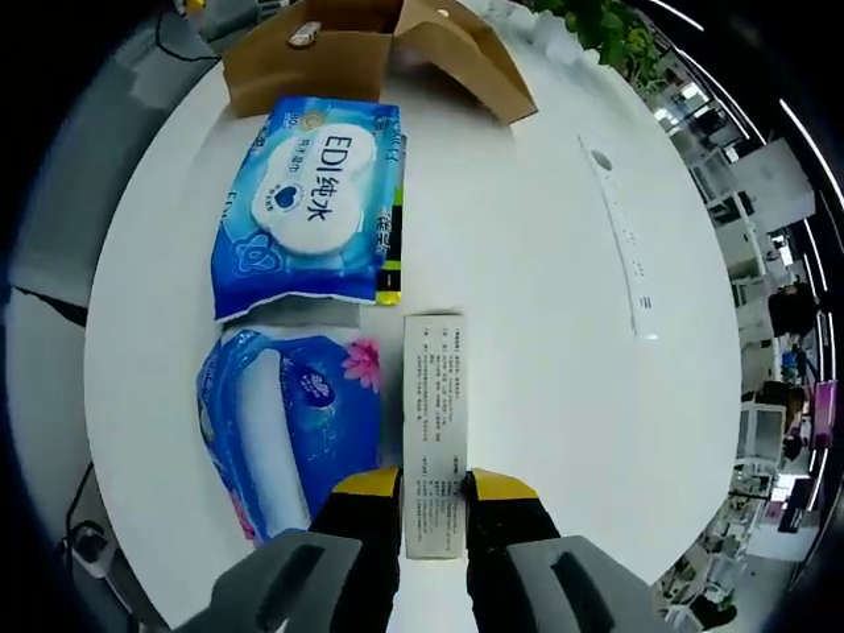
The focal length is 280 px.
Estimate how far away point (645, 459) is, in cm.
22.9
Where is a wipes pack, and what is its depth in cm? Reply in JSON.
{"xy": [310, 205], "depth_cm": 13.9}
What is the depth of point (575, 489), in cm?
19.9
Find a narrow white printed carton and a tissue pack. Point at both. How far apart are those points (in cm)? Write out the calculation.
Narrow white printed carton: at (434, 442), depth ~ 11.5 cm
Tissue pack: at (290, 422), depth ~ 9.8 cm
Offset across the image ~ 5.9 cm
Depth offset = 11.5 - 9.8 = 1.7 cm
Distance = sqrt(offset across the image**2 + depth offset**2) = sqrt(5.9**2 + 1.7**2) = 6.1 cm
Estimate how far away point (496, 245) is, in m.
0.208
